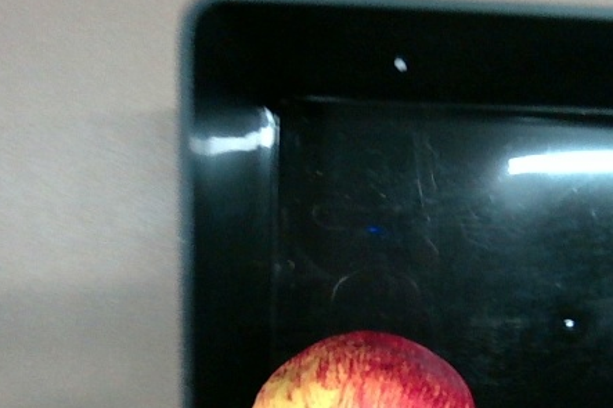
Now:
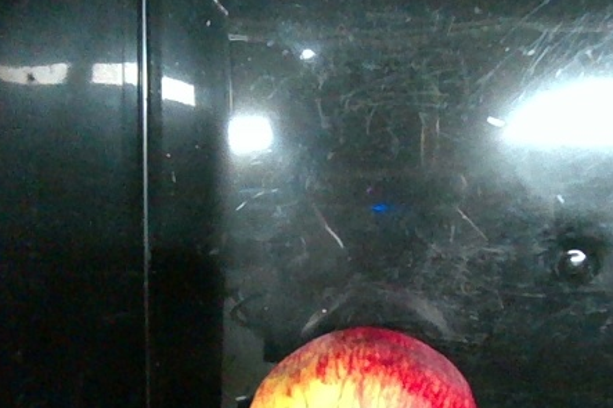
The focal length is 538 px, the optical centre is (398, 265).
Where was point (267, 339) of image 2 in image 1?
hidden
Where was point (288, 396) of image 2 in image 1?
moved
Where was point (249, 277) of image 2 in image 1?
hidden
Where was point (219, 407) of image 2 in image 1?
out of view
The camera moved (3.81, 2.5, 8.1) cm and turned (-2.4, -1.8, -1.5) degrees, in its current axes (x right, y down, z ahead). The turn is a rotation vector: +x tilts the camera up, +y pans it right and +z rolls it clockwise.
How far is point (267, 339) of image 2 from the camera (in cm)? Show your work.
Same point in image 1: hidden, so can't triangulate
Depth ≈ 19.1 cm
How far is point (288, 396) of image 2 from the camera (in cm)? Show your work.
Same point in image 1: it moved, so can't triangulate
Depth ≈ 13.2 cm
